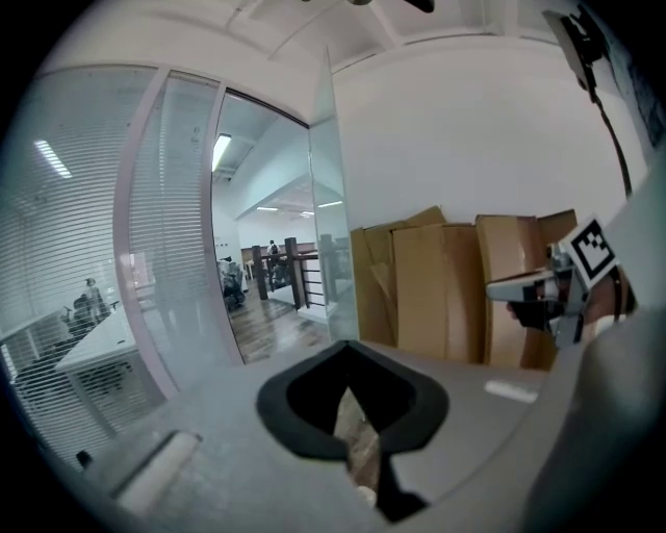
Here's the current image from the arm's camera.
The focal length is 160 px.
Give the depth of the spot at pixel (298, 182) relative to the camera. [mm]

2153 mm.

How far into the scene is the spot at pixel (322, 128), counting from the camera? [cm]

129.7 cm or so.

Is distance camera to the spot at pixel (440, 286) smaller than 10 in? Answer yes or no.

No.

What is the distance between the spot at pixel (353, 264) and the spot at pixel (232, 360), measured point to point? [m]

Close to 1.018 m.

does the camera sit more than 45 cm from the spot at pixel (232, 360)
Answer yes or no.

Yes.

